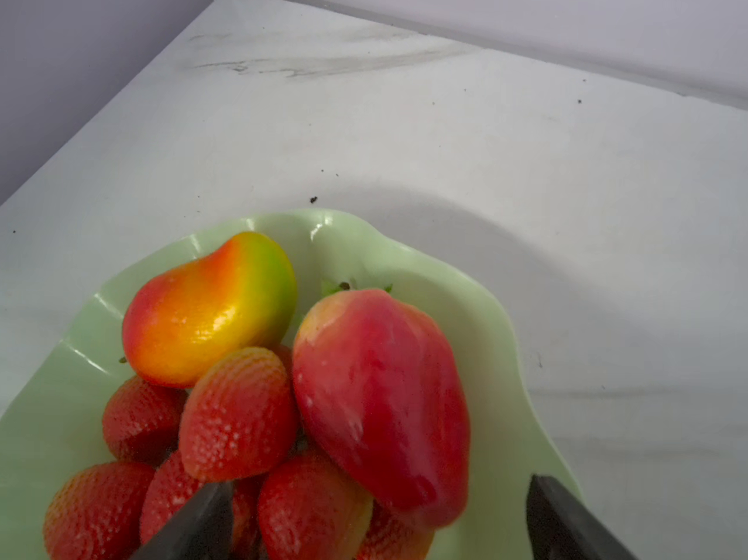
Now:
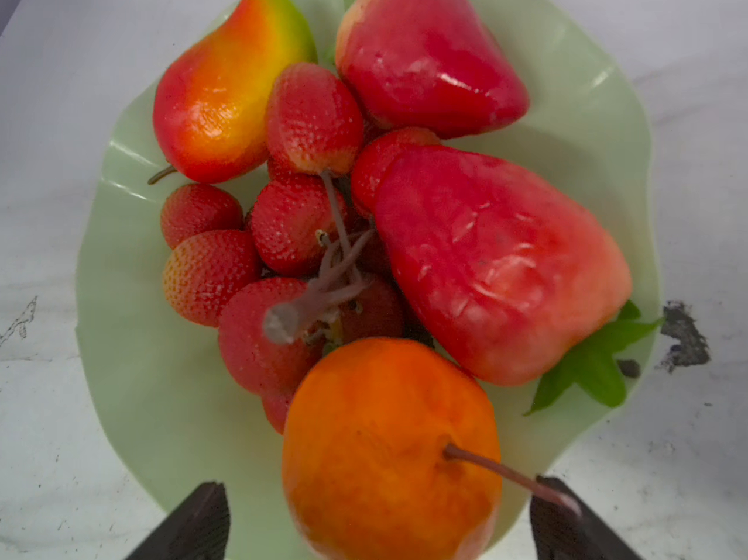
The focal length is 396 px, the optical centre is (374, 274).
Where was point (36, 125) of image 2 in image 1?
[60, 235]
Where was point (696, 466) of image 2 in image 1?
out of view
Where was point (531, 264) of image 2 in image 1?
out of view
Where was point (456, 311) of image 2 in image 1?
out of view
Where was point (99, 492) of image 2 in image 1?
out of view
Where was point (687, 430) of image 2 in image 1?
out of view
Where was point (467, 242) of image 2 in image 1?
out of view
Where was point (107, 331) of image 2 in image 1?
out of view
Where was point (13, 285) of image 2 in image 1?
out of view
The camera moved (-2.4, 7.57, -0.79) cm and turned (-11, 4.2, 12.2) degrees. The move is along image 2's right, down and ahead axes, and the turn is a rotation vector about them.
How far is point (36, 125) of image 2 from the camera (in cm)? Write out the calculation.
In image 1: (60, 235)
Lens distortion: small, but non-square pixels can throw off triangulation
Estimated depth ≈ 30.0 cm
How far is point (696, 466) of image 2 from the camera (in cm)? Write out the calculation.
In image 1: out of view, so can't triangulate
Estimated depth ≈ 15.4 cm
